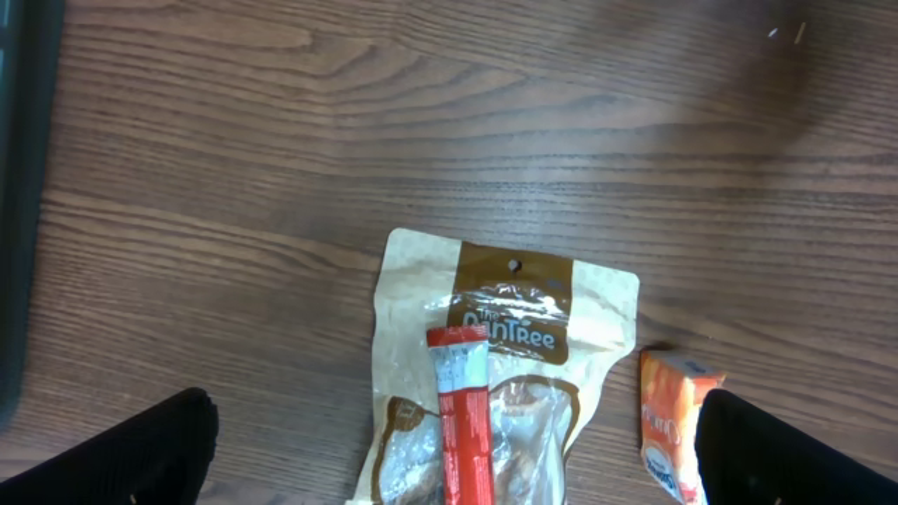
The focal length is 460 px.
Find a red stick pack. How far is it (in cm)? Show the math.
Position in the image: (460, 407)
Edges: (441, 416), (489, 414)
Size in the image = √((489 - 441)² + (416 - 414)²) = 48 px
True size ≈ 2.7 cm
Depth = focal length × true size / size in the image = 460 × 2.7 / 48 = 25.9 cm
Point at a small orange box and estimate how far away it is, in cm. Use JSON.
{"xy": [671, 420], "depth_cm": 24.4}
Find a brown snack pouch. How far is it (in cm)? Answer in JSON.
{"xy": [512, 316], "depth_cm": 26.0}
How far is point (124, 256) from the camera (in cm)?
27.6
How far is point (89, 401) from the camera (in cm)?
28.1
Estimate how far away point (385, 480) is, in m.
0.267
